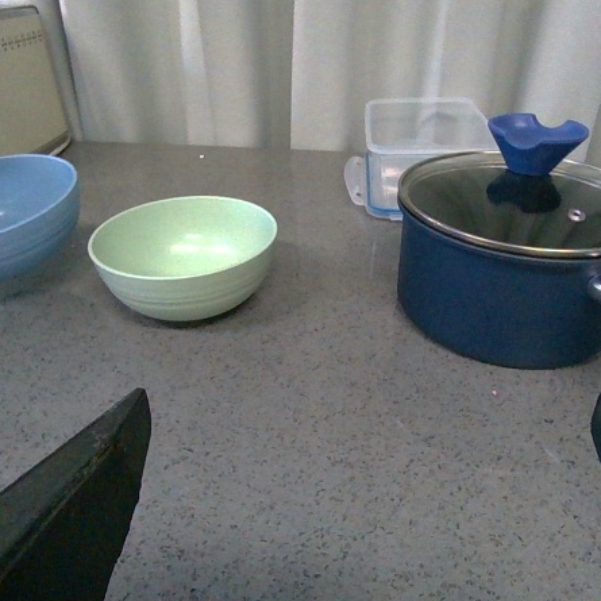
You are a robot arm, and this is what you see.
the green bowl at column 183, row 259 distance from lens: 44.2cm
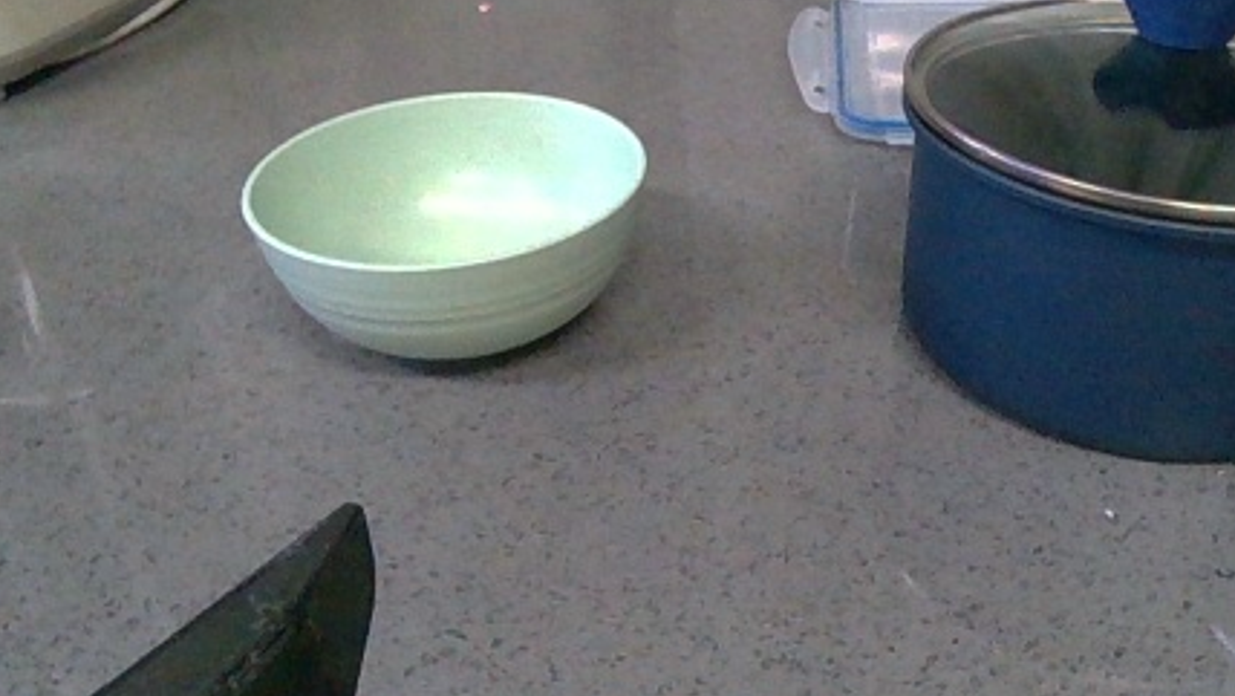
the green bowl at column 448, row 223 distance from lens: 44.3cm
